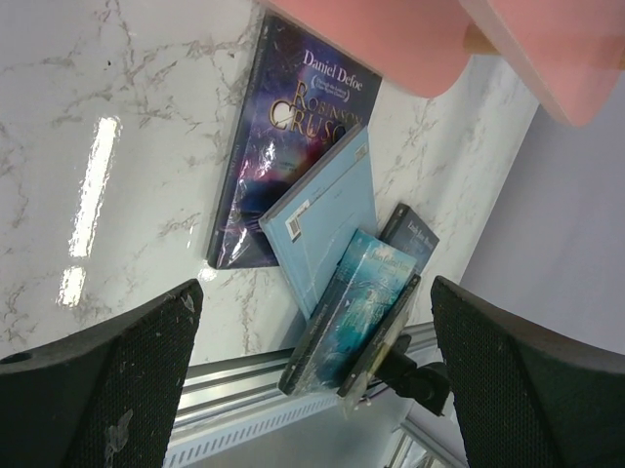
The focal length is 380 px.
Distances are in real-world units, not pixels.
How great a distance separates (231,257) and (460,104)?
42.9cm

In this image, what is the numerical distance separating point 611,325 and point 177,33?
0.867 meters

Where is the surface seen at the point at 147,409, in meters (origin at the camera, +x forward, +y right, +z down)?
(0.103, -0.046, 0.047)

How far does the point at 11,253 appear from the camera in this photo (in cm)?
24.8

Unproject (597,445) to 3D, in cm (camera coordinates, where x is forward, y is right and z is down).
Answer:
(6.3, 4.6, 3.5)

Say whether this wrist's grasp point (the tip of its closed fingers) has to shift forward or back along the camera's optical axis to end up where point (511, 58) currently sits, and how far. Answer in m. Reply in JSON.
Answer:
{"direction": "forward", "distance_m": 0.078}

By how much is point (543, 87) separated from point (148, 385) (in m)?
0.290

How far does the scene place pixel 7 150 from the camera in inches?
8.91

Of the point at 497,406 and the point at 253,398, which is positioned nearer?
the point at 497,406

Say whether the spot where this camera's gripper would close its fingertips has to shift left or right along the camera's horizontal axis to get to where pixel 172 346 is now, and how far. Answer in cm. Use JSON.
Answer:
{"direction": "left", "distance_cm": 4.5}

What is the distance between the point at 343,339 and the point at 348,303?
0.061 m

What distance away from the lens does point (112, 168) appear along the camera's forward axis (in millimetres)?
271

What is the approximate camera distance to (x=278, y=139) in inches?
13.32

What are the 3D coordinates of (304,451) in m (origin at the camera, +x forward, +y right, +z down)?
(0.653, -0.024, 0.372)

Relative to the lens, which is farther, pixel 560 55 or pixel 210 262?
pixel 210 262

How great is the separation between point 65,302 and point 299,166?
0.732 feet

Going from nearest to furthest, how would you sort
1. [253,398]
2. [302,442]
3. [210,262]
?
[210,262], [253,398], [302,442]

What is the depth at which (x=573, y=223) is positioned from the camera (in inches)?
30.64

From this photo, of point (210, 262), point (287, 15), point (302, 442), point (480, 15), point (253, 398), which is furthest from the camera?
point (302, 442)

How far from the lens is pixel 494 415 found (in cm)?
9.5

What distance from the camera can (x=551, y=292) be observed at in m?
0.797

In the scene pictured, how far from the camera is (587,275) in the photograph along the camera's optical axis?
2.483ft

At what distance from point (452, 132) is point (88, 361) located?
60.3 centimetres

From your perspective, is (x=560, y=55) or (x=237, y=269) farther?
(x=237, y=269)

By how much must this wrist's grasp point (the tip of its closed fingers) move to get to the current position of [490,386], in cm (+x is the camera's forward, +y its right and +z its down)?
(-5.2, 4.6, 2.0)

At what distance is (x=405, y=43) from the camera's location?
1.284ft

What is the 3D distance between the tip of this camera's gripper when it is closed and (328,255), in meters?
0.283
